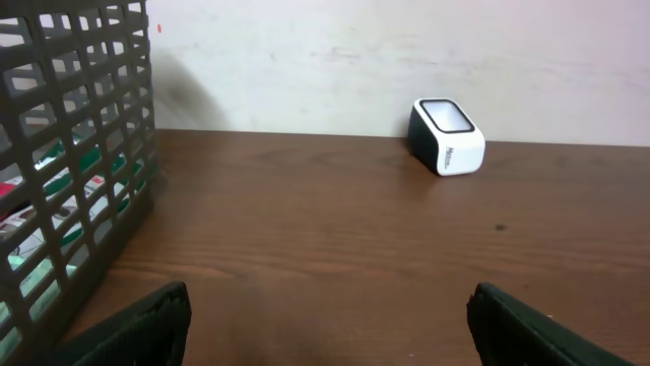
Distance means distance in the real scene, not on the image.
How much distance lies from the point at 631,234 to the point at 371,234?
33.8cm

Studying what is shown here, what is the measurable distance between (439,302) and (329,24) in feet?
1.406

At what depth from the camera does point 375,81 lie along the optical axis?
569 millimetres

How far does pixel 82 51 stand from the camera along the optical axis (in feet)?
0.750

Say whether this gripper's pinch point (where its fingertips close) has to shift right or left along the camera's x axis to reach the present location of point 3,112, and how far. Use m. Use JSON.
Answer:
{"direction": "left", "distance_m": 0.164}

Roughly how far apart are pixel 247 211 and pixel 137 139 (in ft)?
0.473

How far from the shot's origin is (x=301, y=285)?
30.8 centimetres

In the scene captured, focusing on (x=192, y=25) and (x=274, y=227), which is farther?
(x=192, y=25)

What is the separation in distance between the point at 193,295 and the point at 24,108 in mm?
184

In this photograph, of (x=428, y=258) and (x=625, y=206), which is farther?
(x=625, y=206)

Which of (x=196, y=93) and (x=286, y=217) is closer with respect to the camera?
(x=286, y=217)

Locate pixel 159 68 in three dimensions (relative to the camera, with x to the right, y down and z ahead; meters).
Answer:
(-0.272, -0.186, 0.531)

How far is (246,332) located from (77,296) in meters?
0.138

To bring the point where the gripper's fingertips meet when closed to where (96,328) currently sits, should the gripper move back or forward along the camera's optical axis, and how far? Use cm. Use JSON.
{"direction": "back", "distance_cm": 2.9}

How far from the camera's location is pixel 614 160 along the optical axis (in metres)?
0.617

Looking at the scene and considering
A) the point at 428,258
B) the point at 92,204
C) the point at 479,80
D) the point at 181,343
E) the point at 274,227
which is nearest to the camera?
the point at 181,343

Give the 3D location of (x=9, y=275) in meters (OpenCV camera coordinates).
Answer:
(-0.174, 0.050, 0.179)

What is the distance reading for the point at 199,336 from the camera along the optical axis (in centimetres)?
25.7

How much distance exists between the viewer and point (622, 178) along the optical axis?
0.551 m

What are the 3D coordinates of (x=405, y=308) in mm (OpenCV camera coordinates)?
(70, 112, 294)

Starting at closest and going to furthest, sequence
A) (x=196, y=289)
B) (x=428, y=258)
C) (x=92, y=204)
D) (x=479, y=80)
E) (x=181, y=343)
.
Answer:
1. (x=181, y=343)
2. (x=92, y=204)
3. (x=196, y=289)
4. (x=428, y=258)
5. (x=479, y=80)

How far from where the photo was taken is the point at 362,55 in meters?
0.545

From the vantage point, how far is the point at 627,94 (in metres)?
0.620

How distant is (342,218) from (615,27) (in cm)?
58.1

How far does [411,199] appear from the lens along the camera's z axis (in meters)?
0.446

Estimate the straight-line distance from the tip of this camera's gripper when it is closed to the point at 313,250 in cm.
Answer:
25.7

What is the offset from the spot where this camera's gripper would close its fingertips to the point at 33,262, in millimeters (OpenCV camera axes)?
(-177, 14, 102)
